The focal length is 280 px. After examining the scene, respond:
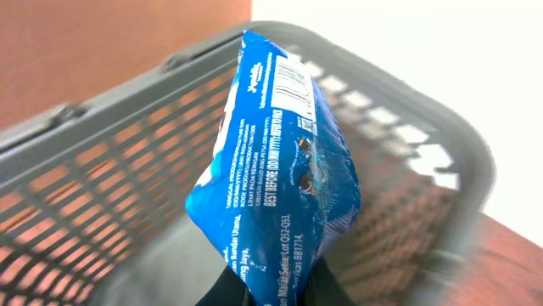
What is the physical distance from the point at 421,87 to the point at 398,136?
0.205 m

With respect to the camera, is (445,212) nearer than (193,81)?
Yes

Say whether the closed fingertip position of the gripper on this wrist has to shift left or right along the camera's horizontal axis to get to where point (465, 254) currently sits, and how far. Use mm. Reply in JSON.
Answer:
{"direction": "right", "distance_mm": 136}

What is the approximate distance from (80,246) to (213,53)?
25.2 centimetres

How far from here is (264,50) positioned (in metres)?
0.108

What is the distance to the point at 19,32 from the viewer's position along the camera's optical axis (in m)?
0.313

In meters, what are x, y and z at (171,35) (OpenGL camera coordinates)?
(-0.170, 0.197, -0.456)

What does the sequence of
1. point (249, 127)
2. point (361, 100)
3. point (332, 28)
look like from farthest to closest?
point (332, 28) > point (361, 100) > point (249, 127)

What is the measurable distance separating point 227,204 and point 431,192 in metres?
0.280

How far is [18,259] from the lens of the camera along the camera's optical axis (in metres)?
0.246

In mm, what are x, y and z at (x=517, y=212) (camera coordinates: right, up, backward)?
(424, -102, -475)

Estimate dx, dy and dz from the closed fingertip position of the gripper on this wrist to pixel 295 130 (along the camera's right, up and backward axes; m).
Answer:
(0.008, 0.041, 0.004)

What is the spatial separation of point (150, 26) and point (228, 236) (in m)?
0.447

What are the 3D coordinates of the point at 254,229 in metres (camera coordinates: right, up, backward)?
(-0.005, -0.020, -0.074)

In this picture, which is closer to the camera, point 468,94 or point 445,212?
point 445,212

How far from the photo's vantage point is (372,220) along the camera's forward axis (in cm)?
38.9

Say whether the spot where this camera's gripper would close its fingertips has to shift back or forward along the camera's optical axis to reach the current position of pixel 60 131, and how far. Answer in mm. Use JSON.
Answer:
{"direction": "forward", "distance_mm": 114}

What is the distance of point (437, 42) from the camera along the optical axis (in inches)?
15.75

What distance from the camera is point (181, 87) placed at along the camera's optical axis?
0.273 metres

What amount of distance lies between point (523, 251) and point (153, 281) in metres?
0.611

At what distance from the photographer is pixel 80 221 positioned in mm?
277

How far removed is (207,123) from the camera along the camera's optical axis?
0.337 metres

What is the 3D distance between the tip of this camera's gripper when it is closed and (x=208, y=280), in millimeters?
332

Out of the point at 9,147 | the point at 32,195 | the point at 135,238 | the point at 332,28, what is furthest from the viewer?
the point at 332,28

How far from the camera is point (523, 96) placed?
0.371 meters

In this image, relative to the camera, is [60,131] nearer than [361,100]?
Yes
